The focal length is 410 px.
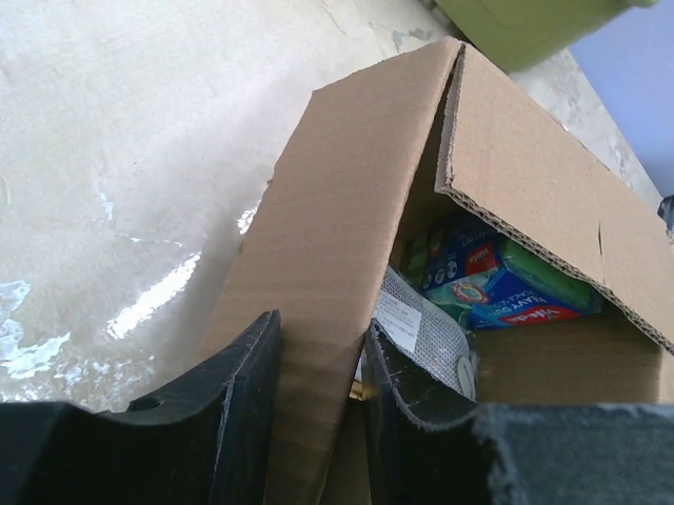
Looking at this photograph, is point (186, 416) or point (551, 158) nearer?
point (186, 416)

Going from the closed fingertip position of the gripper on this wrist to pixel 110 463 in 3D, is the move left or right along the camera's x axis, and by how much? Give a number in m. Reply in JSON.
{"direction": "left", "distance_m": 0.018}

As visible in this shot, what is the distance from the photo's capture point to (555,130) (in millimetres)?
209

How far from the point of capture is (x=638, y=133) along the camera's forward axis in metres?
0.693

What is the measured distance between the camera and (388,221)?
0.145 m

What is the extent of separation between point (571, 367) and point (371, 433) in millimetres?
209

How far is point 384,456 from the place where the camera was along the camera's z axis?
0.082 metres

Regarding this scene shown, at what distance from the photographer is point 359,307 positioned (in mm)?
135

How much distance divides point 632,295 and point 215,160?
28.4cm

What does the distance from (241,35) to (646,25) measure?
61.4 centimetres

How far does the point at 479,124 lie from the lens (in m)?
0.175

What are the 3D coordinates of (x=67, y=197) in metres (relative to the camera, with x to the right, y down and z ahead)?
(-0.175, -0.037, 0.258)

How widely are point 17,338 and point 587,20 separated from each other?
54.1cm

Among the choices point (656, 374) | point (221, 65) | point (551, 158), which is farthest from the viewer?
point (221, 65)

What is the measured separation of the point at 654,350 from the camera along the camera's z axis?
0.236m

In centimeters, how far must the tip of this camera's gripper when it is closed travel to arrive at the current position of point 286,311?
1.5

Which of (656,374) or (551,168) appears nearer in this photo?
(551,168)

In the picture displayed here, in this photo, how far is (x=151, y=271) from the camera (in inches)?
10.72

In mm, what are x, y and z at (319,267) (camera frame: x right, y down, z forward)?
(-9, 4, 154)

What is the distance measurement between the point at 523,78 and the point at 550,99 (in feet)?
0.182

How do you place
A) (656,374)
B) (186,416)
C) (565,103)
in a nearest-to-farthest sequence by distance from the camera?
(186,416), (656,374), (565,103)

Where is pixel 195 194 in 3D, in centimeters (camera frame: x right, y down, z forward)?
(-10.8, -4.5, 29.8)

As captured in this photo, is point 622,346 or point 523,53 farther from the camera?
point 523,53

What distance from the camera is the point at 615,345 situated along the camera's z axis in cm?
24.7

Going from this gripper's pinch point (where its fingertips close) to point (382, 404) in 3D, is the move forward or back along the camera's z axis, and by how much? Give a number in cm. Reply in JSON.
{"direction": "back", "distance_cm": 6.3}

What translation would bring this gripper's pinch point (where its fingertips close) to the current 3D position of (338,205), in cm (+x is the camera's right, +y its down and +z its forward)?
(0.6, -4.4, 1.6)

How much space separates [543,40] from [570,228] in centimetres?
34.1
